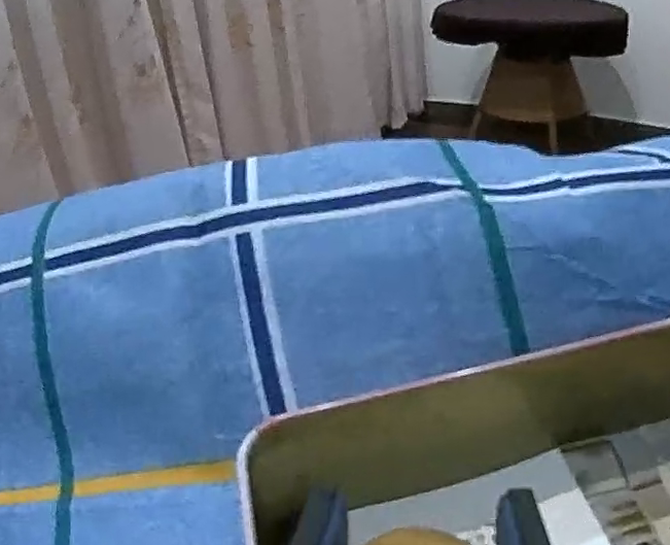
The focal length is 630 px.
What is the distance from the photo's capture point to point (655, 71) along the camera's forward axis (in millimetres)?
2055

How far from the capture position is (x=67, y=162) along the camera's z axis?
3.685 ft

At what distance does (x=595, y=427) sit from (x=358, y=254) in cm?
8.9

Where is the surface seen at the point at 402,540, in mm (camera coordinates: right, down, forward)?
(11, 44, 97)

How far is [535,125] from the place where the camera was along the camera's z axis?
1853 mm

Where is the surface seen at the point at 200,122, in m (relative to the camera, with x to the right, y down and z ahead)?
(-0.301, -0.334, 1.348)

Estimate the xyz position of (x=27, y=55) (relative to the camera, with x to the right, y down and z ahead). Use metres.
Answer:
(-0.555, -0.397, 0.985)

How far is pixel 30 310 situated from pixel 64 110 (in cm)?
102.0

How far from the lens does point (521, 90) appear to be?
1801 millimetres

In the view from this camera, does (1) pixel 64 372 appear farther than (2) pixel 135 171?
No

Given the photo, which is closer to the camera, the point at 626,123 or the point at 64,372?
the point at 64,372

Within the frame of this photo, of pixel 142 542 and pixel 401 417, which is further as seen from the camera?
pixel 142 542

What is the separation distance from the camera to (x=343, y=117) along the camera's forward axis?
78.78 inches

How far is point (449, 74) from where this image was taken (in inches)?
93.66

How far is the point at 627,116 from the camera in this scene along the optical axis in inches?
85.93

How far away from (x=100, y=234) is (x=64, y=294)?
2.5cm

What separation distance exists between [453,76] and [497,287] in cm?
235.8

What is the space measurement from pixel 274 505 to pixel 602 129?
2.305 meters

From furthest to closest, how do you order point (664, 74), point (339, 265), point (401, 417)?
point (664, 74) > point (339, 265) > point (401, 417)

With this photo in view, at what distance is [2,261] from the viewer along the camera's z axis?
0.215 metres

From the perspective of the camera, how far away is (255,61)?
1.524 m

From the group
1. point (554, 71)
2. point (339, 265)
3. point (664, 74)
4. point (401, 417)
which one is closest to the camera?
point (401, 417)
